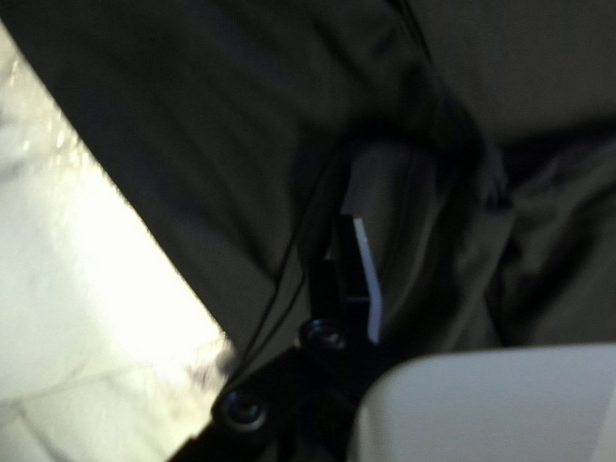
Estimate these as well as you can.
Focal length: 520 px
<question>Please estimate how far the spot at (443, 51) lies from the spot at (225, 125). Answer in centimeters. A rough figure will do. Answer in JSON.</question>
<answer>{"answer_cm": 9}</answer>
<question>I want to know how far the spot at (443, 51) is from the camera. Answer in centimeters. A rough figure will do. Answer in JSON.</question>
<answer>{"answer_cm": 20}</answer>
<question>does the spot at (294, 336) sit further than 50 centimetres away from the lens
Answer in JSON.</question>
<answer>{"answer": false}</answer>
<question>Say the depth of the spot at (225, 125). Answer in centimeters. A rough figure will do. Answer in JSON.</question>
<answer>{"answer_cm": 20}</answer>
<question>Which is closer: the spot at (113, 386), the spot at (559, 385)? Answer in JSON.</question>
<answer>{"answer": "spot at (559, 385)"}</answer>
<question>From the camera's point of view, which is nearer: the spot at (312, 237) or the spot at (368, 17)? Answer in JSON.</question>
<answer>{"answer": "spot at (368, 17)"}</answer>
<question>What is the Euclidean distance between the spot at (113, 386) and the spot at (559, 385)? Answer in centimeters. A rough figure will do. Answer in JSON.</question>
<answer>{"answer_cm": 23}</answer>
